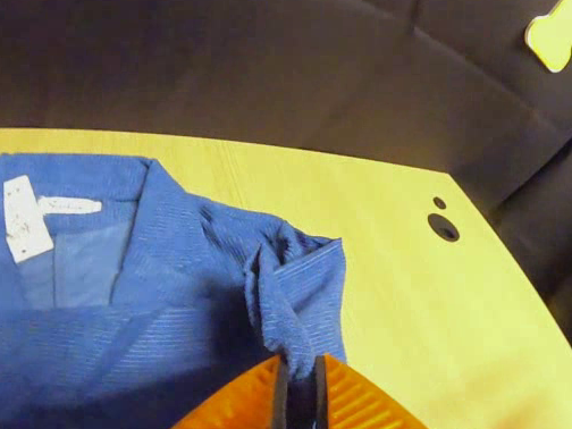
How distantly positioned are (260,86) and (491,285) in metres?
0.37

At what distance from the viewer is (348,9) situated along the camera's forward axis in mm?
287

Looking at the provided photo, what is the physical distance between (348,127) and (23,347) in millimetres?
417

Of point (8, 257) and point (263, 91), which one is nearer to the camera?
point (8, 257)

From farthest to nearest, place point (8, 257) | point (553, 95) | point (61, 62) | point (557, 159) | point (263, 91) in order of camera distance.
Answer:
point (557, 159)
point (553, 95)
point (263, 91)
point (61, 62)
point (8, 257)

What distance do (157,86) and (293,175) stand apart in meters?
0.18

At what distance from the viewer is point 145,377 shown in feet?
0.60

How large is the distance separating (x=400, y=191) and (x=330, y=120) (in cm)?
14.1

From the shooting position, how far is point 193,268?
0.27 meters

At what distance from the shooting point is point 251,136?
417 mm

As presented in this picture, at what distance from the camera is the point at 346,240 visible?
35.6 cm

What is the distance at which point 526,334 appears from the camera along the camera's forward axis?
0.34m

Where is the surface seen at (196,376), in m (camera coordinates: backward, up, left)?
(-0.194, -0.109, 0.055)

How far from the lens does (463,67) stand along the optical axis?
0.37 meters

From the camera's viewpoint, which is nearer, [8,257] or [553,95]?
[8,257]

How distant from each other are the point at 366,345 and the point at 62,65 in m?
0.39

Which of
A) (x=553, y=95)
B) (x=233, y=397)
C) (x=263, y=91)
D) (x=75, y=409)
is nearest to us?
(x=233, y=397)

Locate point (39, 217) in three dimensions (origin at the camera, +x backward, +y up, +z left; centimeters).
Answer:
(-23.7, 0.1, 19.3)

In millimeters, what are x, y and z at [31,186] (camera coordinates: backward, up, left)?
(-251, 30, 215)

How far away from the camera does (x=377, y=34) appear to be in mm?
317

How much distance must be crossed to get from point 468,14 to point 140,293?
432mm

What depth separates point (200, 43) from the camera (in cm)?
29.8

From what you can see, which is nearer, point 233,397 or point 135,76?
point 233,397
